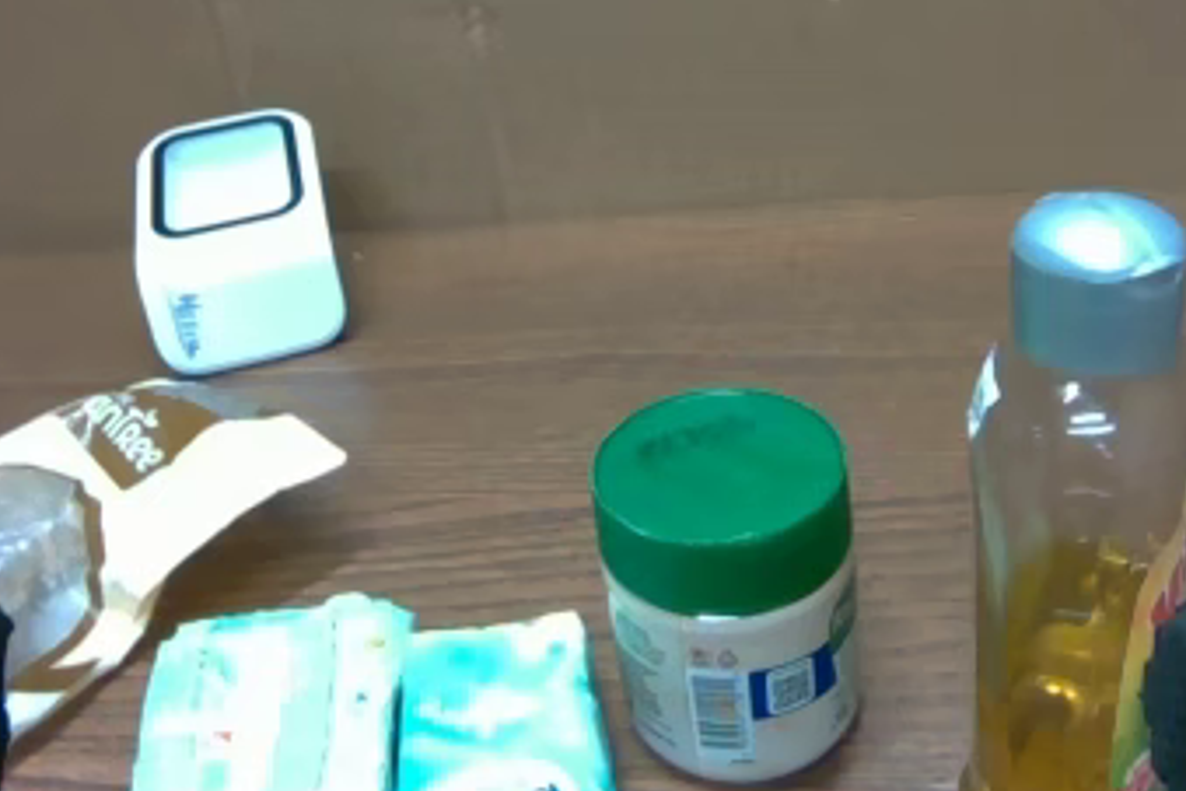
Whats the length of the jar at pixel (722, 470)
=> 98mm
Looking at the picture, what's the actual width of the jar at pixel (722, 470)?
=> 59mm
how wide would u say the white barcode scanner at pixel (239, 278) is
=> 87mm
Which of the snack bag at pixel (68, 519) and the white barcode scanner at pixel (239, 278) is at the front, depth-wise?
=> the snack bag
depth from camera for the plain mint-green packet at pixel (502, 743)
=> 280mm
